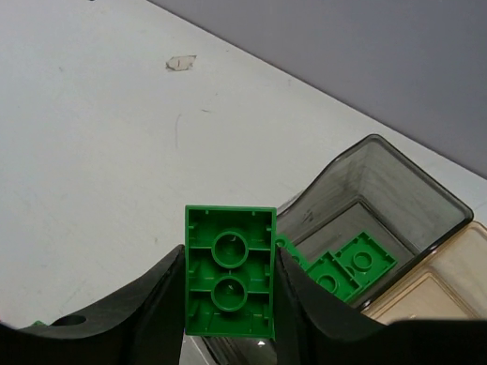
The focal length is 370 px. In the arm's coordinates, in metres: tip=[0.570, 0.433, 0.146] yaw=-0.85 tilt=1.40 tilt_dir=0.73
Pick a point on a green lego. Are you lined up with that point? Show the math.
Green lego: at (231, 249)
Spot straight below the gripper: (231, 255)
Gap right in the picture: about 0.001 m
Gap up in the picture: about -0.001 m
Picture right, in the arm's axes = (cos(yaw), sin(yaw)) = (cos(-0.85), sin(-0.85)) = (0.660, -0.751)
Picture up, in the arm's axes = (-sin(yaw), cos(yaw)) = (0.751, 0.660)
Move = gap right * picture right + gap up * picture up = 0.001 * (0.660, -0.751) + (-0.001) * (0.751, 0.660) = (0.000, -0.001) m
Target = tip + move = (0.570, 0.433) + (0.000, -0.001) = (0.570, 0.432) m
Distance to move = sqrt(0.000^2 + (-0.001)^2) = 0.001 m
Lined up (within 0.02 m)? 0.001 < 0.02, so yes
